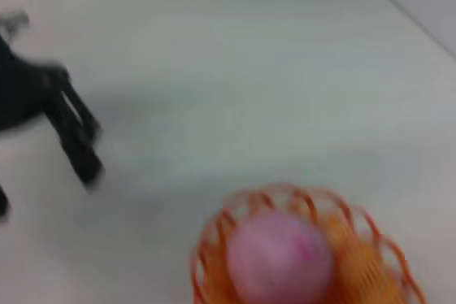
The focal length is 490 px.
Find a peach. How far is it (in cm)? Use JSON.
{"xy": [280, 265], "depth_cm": 27.3}
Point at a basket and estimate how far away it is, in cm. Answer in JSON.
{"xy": [376, 288], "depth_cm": 29.6}
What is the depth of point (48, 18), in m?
0.587
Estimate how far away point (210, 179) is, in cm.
39.7
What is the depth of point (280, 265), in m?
0.273
